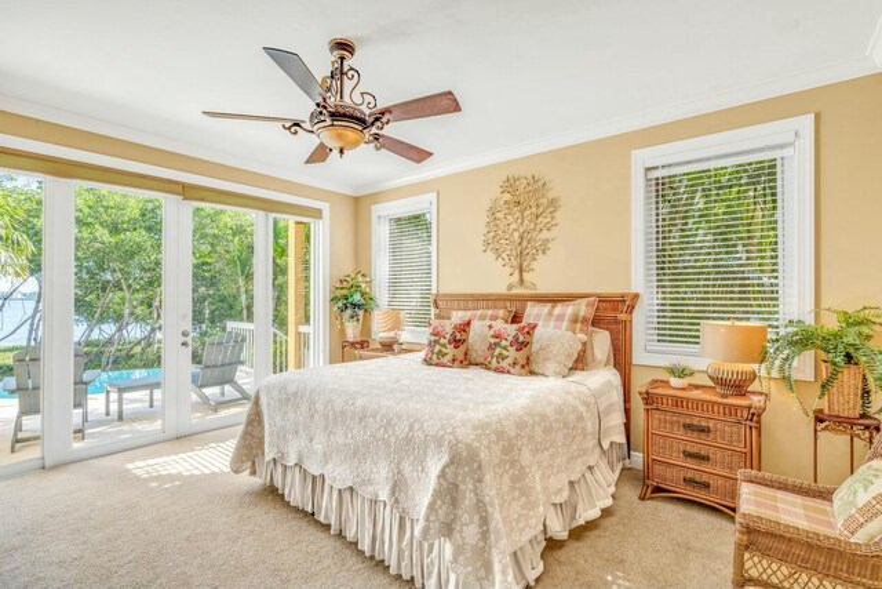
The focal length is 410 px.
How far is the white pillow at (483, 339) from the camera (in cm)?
335.7
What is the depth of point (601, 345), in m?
3.330
